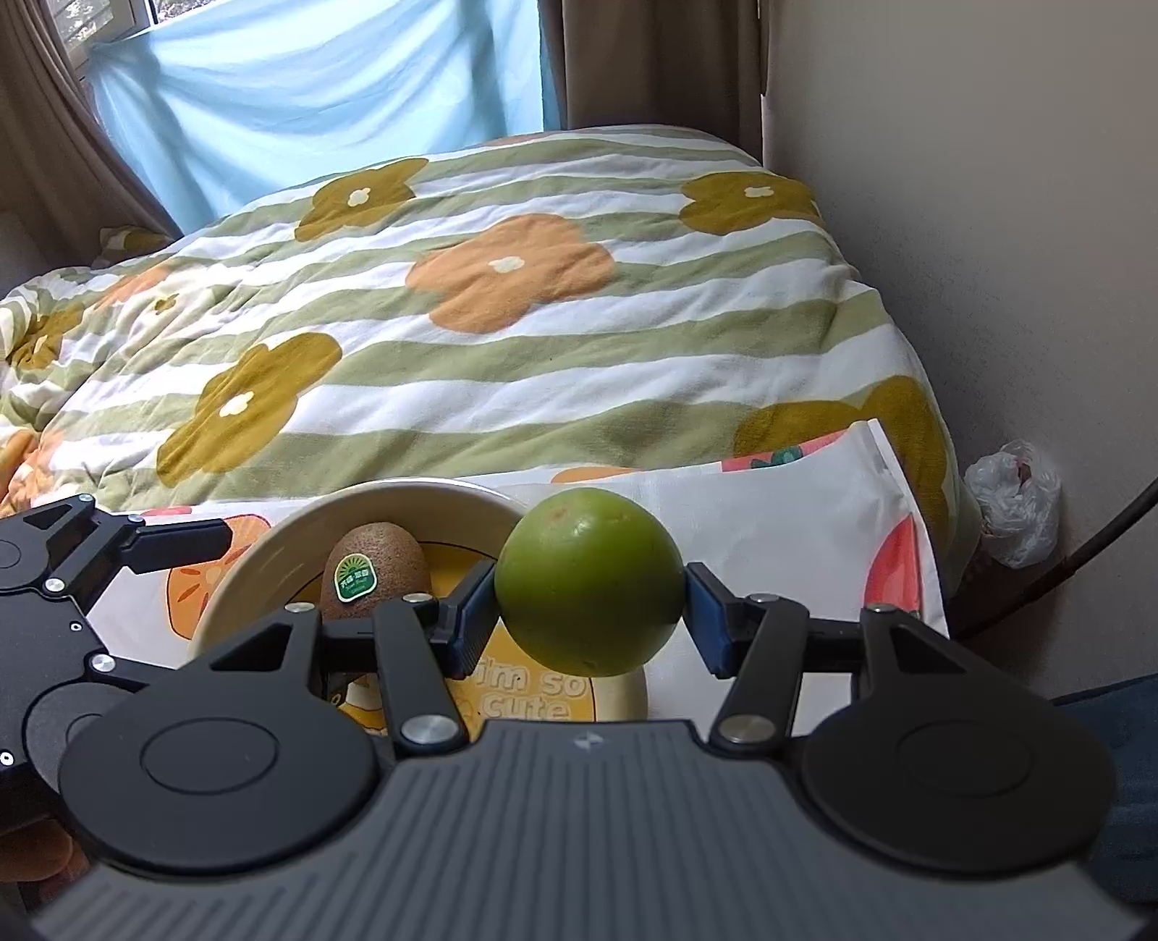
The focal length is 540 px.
Operator: How far apart are the green round fruit at (x=588, y=578) and the plastic bag at (x=1014, y=499) in real space, point to point?
A) 12.6 inches
B) 26.2 inches
Robot: B
Operator: How wide is the green round fruit, so I know how far to open the claw?
A) 4.8 inches
B) 2.9 inches
C) 1.1 inches
D) 1.8 inches
Robot: D
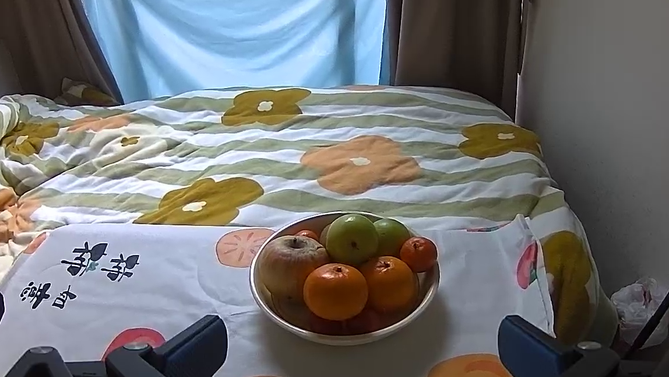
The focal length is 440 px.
Operator: How far apart are the brownish apple at (x=292, y=264) and the persimmon-printed cloth at (x=120, y=290) in real space, point to point?
A) 20.6 inches
B) 6.3 inches
C) 13.9 inches
D) 9.3 inches
Robot: D
Operator: How wide is the large orange, so I know how far to open the claw?
A) 0.3 inches
B) 2.4 inches
C) 1.2 inches
D) 0.6 inches
Robot: B
